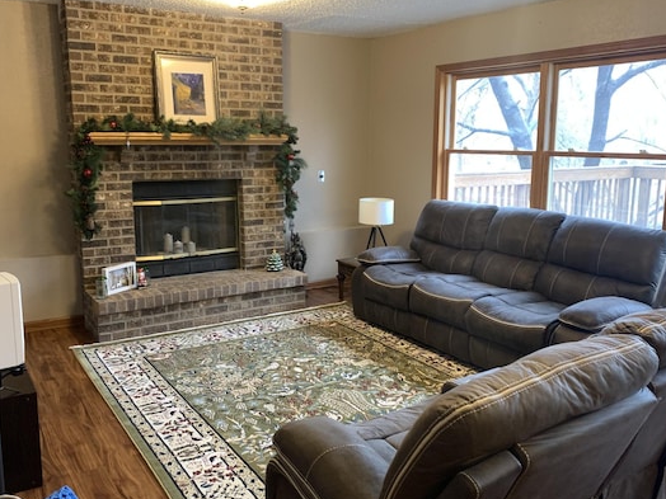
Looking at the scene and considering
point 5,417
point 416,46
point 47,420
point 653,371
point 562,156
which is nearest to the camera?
point 653,371

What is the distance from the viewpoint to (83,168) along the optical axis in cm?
460

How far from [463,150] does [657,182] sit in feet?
5.94

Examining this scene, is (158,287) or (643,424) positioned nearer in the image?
(643,424)

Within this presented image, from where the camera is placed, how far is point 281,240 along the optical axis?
5.81 meters

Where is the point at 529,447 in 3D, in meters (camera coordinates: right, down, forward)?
(0.48, 0.48, 1.47)

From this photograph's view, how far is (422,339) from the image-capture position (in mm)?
4461

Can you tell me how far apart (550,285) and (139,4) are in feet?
12.4

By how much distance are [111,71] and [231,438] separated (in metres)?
3.16

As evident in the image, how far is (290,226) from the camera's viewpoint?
6.10 m

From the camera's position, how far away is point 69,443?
3.09m

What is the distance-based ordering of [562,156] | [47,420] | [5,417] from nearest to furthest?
[5,417] < [47,420] < [562,156]

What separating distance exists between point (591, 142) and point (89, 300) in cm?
406

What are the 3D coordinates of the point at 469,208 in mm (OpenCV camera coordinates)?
(1137, -339, 5026)

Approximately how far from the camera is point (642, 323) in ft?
6.54

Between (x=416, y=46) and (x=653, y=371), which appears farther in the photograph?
(x=416, y=46)

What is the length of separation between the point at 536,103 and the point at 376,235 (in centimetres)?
235

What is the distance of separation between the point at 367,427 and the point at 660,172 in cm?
305

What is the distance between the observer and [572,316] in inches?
136

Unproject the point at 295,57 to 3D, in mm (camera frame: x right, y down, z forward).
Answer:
(-377, -1923, 6025)

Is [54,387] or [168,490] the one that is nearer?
[168,490]

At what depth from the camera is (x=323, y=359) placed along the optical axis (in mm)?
4208

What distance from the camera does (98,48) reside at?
4.68 metres
